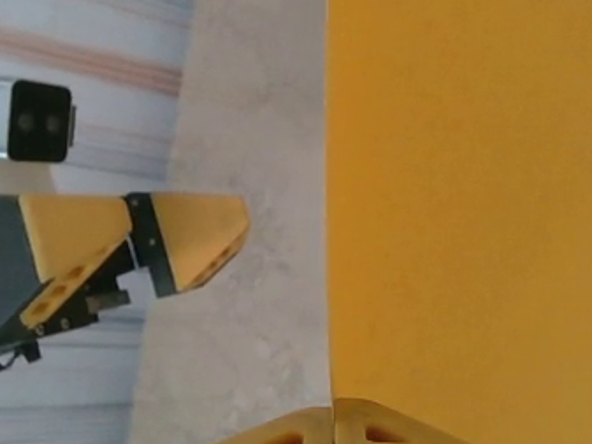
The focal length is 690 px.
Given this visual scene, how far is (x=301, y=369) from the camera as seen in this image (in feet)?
1.77

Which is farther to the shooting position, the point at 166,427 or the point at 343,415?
the point at 166,427

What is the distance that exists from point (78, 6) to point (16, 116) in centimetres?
47.8

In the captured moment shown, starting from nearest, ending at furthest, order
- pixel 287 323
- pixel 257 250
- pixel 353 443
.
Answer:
pixel 353 443 → pixel 287 323 → pixel 257 250

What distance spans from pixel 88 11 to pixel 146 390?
16.94 inches

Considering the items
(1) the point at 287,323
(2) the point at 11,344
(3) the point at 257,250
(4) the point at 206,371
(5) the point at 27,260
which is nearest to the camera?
(5) the point at 27,260

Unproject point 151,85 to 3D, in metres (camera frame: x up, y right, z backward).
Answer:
(0.164, -0.171, -0.828)

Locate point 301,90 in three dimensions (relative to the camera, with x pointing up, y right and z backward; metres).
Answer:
(0.112, 0.005, -0.583)

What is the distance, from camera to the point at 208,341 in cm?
67.9

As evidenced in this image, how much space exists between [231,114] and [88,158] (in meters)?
0.21

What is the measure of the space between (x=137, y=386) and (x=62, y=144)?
0.50m

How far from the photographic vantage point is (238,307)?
2.075 feet

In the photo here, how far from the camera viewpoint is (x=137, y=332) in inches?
33.91

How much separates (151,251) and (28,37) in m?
0.47

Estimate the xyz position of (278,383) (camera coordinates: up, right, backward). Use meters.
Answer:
(-0.130, -0.013, -0.566)

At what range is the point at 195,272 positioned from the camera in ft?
1.26

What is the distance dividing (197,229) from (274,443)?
306 millimetres

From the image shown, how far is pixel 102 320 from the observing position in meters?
0.84

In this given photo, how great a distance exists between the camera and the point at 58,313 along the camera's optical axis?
0.34 m

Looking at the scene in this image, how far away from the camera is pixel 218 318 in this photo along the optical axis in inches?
26.14

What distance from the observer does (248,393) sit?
1.983 feet

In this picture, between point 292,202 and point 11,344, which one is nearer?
point 11,344

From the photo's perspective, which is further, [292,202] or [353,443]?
[292,202]
